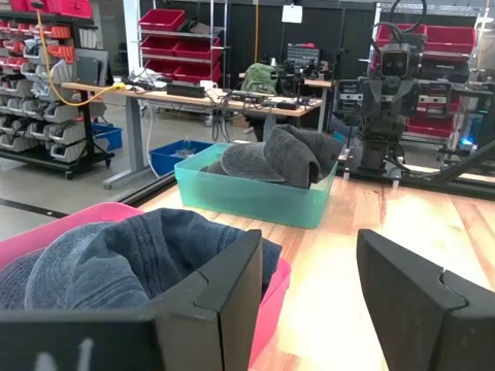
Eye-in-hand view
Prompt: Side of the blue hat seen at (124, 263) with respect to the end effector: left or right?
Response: Left

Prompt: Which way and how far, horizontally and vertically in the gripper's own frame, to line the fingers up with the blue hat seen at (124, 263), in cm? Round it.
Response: Left 12cm, down 7cm

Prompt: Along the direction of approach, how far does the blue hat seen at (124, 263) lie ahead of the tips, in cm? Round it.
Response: 9cm

